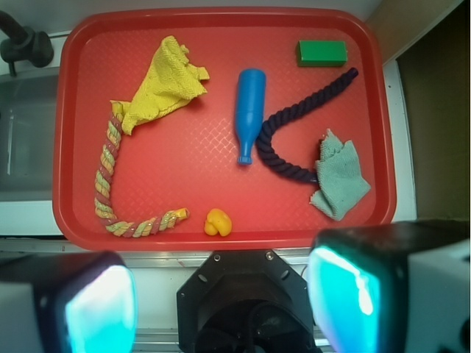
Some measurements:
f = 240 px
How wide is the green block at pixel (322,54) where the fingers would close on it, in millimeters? around 31 mm
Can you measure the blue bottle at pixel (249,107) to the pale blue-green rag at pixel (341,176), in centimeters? around 12.9 cm
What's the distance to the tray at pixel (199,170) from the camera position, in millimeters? around 278 mm
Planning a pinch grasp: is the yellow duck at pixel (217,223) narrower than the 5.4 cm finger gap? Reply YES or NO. YES
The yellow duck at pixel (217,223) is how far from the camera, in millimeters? around 259 mm
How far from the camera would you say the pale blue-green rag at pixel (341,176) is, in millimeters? around 268 mm
